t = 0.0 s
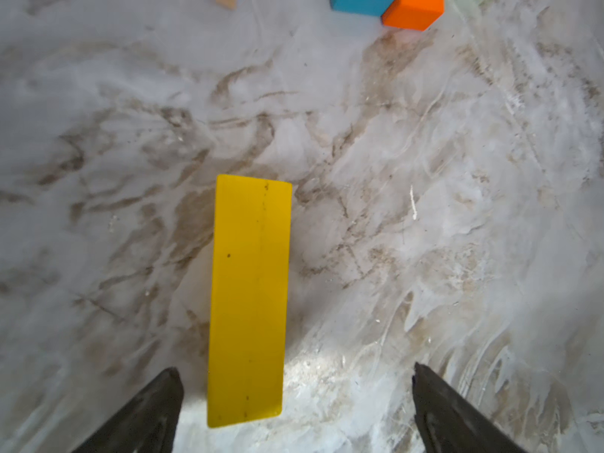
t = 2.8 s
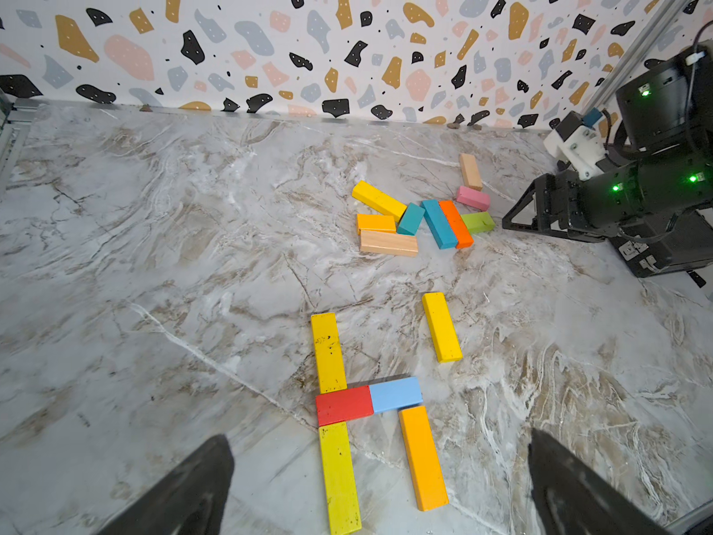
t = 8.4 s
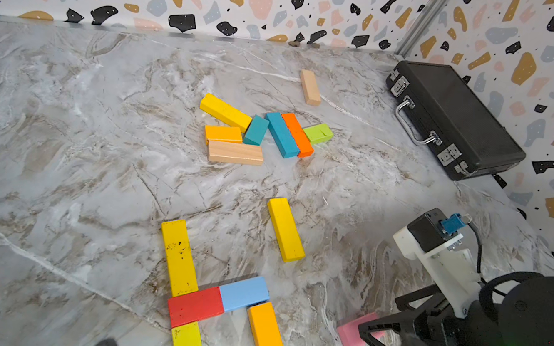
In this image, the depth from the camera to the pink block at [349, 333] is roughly 0.352 m.
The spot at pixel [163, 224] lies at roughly 0.344 m from the camera.
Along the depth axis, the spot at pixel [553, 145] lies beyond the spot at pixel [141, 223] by 0.313 m.
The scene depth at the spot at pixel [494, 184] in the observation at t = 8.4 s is 0.687 m.
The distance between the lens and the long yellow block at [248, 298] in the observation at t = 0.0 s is 0.096 m.
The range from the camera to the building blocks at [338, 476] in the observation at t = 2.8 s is 0.289 m.
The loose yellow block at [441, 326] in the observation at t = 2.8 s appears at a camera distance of 0.392 m.
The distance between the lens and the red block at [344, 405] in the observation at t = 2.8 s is 0.322 m.
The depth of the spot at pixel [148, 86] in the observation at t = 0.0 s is 0.097 m.
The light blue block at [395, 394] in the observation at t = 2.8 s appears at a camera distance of 0.336 m.
